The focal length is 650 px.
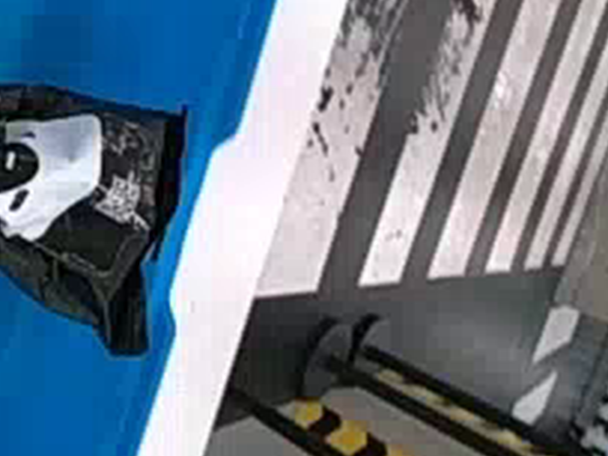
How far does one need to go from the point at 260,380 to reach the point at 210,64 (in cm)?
204.5

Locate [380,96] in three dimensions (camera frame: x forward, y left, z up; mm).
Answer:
(2198, -246, 442)

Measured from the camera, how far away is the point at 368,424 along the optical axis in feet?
8.289

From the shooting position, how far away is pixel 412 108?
2448 millimetres

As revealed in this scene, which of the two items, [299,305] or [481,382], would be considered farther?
[481,382]

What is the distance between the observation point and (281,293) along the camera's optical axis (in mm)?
2124

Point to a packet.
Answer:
[81, 183]

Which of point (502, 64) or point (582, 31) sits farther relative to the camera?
point (582, 31)

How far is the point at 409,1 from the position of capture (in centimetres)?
214.5

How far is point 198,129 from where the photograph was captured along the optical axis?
0.265m

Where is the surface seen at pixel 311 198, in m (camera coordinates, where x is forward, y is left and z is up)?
(2.064, -0.016, 0.096)

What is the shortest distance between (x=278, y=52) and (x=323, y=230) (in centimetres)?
180.2

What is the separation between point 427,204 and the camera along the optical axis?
2918 mm

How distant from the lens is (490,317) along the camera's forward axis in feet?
15.021

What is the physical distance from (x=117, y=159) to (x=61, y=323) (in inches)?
4.89

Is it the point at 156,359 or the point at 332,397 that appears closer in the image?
the point at 156,359

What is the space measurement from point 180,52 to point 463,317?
12.928 ft

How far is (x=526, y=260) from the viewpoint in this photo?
15.870 feet
